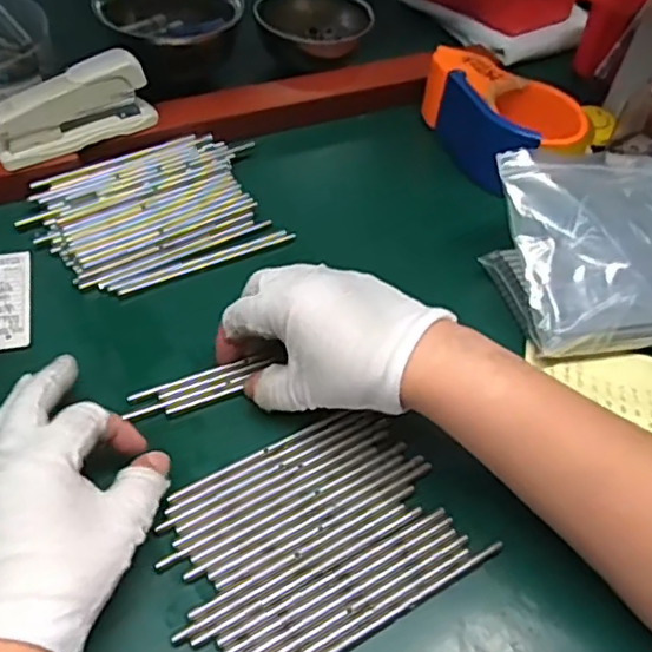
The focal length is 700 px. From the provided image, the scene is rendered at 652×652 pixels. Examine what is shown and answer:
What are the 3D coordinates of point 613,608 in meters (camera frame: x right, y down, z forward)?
(0.141, 0.140, 0.349)

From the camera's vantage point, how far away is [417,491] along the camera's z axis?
0.384 meters

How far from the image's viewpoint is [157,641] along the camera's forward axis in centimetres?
31.7

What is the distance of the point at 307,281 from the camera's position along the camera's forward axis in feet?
1.266

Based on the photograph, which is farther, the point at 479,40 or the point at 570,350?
the point at 479,40

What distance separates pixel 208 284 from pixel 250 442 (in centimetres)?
13.2

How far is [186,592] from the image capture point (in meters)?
0.334

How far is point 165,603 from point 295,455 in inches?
4.07

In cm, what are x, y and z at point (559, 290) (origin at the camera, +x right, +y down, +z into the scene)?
(14.7, -2.2, 44.9)

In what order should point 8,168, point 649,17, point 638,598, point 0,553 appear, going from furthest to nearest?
point 649,17 > point 8,168 > point 638,598 > point 0,553

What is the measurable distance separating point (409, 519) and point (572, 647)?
3.78 inches

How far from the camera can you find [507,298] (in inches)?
19.11

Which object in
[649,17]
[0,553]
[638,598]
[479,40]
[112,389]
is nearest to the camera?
[0,553]

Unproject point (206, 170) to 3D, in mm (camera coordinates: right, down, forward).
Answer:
(-91, -118, 527)

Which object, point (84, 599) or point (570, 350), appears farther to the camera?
point (570, 350)

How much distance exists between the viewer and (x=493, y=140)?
1.839 feet

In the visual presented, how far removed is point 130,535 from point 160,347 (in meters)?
0.145

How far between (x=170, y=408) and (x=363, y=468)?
11.7cm

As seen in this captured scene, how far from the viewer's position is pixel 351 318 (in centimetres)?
36.0

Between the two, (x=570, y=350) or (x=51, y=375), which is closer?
(x=51, y=375)

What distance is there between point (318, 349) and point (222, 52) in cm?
36.8

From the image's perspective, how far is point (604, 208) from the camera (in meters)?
0.475

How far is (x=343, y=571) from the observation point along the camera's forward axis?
0.348m
